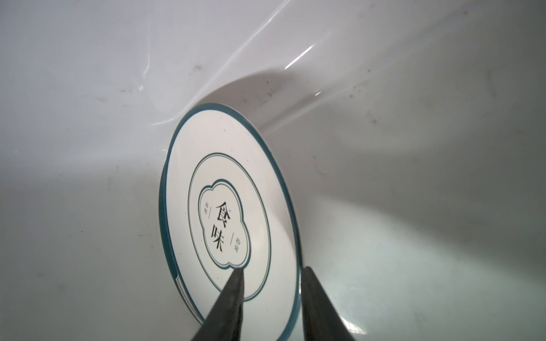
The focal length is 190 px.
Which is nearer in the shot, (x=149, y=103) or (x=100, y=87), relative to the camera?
(x=100, y=87)

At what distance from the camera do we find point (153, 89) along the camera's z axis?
0.138 meters

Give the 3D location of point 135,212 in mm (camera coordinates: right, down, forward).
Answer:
(-164, 50, 229)

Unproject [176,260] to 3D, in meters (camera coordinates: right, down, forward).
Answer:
(-0.106, 0.097, 0.213)

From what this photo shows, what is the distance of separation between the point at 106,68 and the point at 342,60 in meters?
0.137

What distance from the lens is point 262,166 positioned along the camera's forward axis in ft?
0.363

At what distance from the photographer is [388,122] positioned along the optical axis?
0.102m

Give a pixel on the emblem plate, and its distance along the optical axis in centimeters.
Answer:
(225,207), 14.9 centimeters

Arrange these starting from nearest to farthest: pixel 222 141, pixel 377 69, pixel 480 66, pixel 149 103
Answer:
pixel 480 66 < pixel 377 69 < pixel 222 141 < pixel 149 103

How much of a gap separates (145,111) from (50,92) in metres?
0.052

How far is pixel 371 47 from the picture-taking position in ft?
0.338

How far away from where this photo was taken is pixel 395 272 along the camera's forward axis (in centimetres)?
10.3

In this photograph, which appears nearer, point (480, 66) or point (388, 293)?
point (480, 66)

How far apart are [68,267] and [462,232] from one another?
0.302m

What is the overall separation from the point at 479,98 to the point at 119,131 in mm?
245

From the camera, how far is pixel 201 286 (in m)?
0.187

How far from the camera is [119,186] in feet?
0.730

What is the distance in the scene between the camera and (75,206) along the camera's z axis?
0.642 ft
